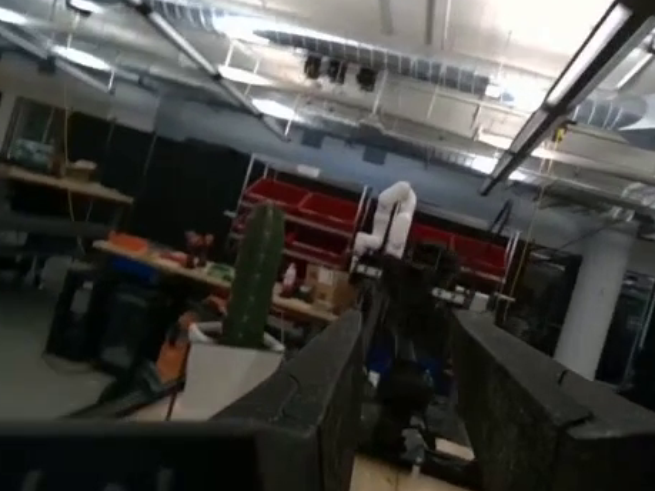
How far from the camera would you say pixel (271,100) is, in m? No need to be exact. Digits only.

4.98

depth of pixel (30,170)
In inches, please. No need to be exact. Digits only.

147

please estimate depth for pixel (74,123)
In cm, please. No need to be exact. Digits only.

446

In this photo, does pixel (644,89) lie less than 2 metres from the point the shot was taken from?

no

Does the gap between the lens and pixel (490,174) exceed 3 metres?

yes

